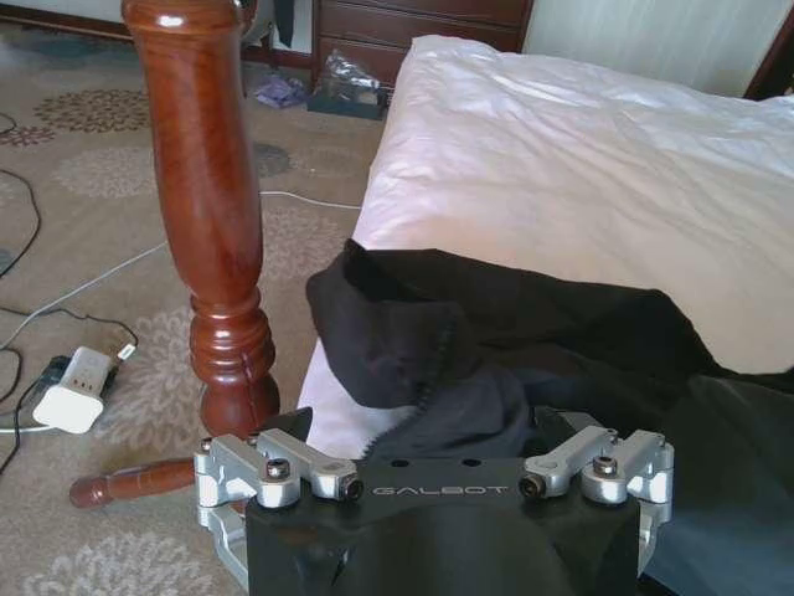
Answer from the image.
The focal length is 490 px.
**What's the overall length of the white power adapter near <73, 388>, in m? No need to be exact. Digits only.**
0.18

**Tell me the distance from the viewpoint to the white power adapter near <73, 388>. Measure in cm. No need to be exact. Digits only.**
96

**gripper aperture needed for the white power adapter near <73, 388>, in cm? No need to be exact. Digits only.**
10

